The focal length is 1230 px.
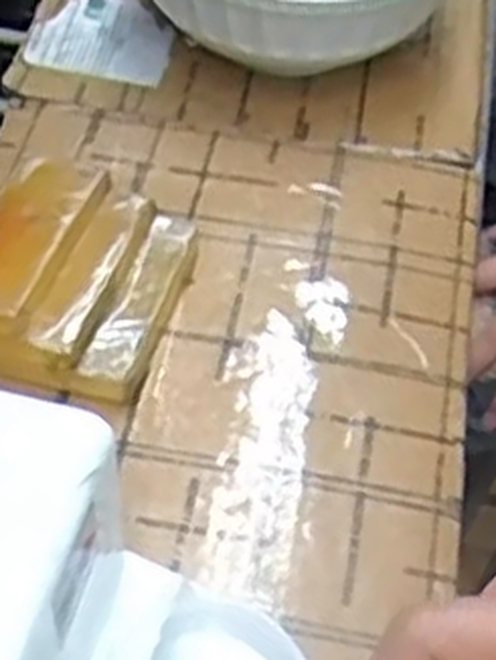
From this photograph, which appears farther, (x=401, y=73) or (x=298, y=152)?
(x=401, y=73)

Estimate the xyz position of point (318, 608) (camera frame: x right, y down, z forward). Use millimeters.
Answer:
(26, 101, 439)

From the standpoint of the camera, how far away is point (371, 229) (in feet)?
1.901

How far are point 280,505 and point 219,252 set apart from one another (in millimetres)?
142

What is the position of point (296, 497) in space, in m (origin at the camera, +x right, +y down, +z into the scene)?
(0.019, 0.064, 0.469)

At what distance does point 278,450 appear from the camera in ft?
1.586

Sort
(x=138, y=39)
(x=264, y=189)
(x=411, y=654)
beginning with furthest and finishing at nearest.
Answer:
1. (x=138, y=39)
2. (x=264, y=189)
3. (x=411, y=654)

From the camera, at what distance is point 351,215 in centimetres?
58.5

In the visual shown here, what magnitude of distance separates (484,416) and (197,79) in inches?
9.75

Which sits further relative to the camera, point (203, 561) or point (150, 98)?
point (150, 98)

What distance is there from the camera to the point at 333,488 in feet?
1.562

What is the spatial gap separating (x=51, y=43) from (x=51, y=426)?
0.364 m

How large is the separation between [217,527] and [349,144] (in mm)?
244

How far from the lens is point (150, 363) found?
0.510 m

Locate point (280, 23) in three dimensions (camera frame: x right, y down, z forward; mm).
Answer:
(15, -143, 598)

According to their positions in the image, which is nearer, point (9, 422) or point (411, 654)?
point (411, 654)

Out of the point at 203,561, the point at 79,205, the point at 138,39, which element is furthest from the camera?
the point at 138,39

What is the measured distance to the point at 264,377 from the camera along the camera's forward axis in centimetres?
50.8

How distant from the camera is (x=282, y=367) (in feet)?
1.681

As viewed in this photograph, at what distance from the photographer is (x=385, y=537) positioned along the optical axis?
0.463 meters

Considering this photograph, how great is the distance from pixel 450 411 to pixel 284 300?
91mm

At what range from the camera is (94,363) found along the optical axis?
49.4 cm

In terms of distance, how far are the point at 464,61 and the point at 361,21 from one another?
0.100 m
